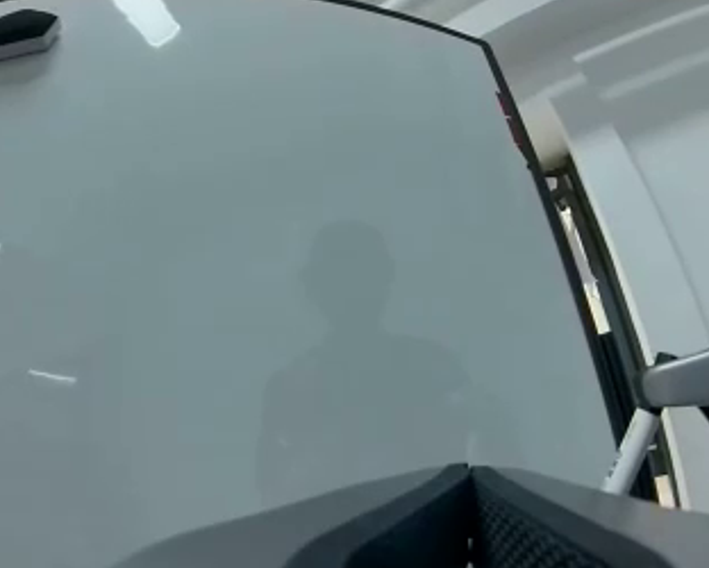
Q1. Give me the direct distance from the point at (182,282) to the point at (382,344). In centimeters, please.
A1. The point at (182,282) and the point at (382,344) sit about 16 centimeters from each other.

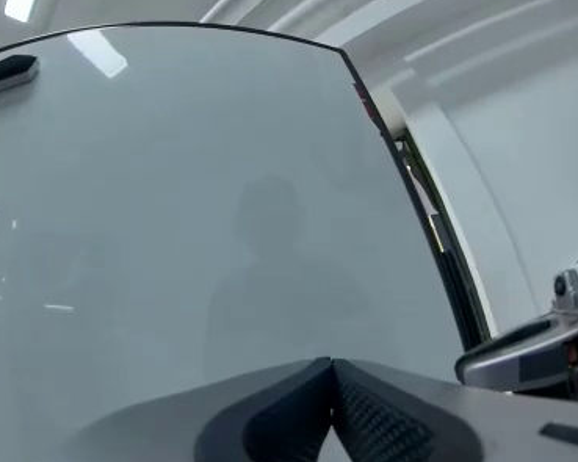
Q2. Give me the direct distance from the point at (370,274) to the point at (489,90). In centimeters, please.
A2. The point at (370,274) and the point at (489,90) sit about 80 centimeters from each other.

